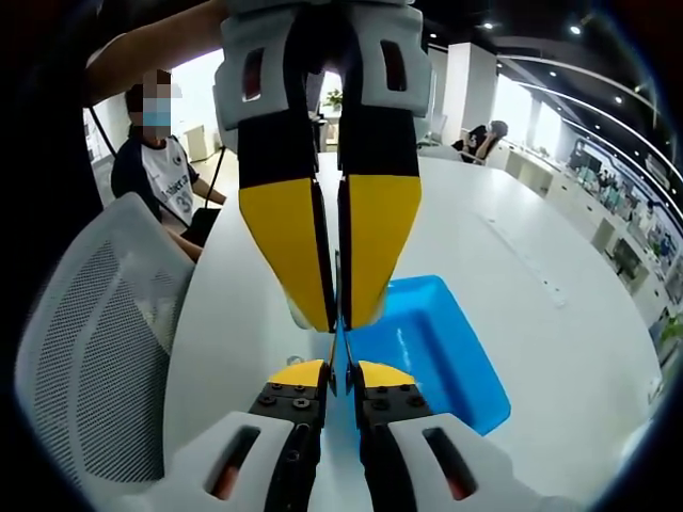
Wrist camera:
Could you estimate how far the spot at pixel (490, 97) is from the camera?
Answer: 2589 mm.
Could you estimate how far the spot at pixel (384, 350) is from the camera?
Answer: 216 mm.
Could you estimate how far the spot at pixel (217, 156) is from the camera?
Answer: 3424 mm.
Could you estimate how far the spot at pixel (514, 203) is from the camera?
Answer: 560 mm.
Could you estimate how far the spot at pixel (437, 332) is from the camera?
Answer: 223 mm.
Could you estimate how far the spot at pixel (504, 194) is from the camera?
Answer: 599 mm.
